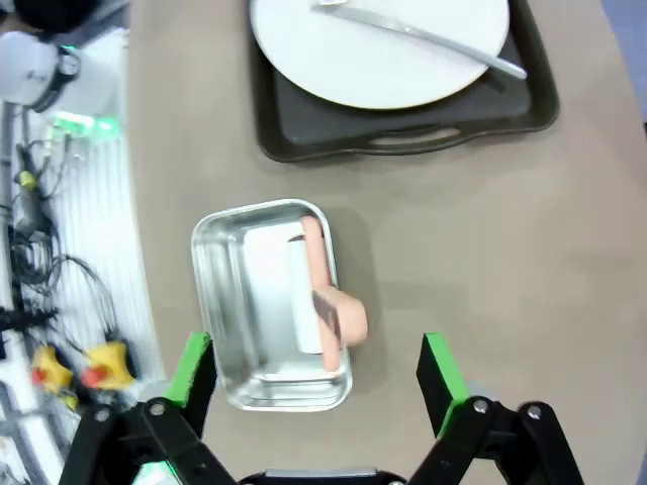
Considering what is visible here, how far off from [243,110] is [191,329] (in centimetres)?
24.8

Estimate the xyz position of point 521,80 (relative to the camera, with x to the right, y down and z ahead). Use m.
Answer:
(0.189, -0.163, 0.292)

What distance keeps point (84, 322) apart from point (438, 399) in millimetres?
736

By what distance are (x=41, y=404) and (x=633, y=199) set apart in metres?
1.166

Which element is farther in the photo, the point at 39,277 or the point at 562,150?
the point at 39,277

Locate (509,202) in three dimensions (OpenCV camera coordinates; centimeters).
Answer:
(17.1, -4.4, 30.9)

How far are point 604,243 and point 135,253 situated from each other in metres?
0.668

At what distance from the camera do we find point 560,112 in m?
0.290

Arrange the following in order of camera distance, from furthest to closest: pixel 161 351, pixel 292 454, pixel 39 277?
pixel 39 277
pixel 161 351
pixel 292 454

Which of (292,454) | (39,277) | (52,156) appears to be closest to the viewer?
(292,454)

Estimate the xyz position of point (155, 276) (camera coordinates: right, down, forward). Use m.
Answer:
(-0.199, 0.032, 0.397)

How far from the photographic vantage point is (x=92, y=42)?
561mm

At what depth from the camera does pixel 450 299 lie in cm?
32.7

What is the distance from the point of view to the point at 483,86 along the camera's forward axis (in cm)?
30.3

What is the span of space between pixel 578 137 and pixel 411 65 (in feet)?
0.591

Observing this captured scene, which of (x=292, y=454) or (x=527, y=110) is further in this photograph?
(x=292, y=454)

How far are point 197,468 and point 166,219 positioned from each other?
0.360m

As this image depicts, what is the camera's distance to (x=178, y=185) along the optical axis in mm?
382

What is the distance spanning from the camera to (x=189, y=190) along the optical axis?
0.379 m

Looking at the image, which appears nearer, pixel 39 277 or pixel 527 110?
pixel 527 110

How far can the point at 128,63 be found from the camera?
388 mm

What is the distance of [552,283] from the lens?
0.996 ft

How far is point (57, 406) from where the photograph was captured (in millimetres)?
674
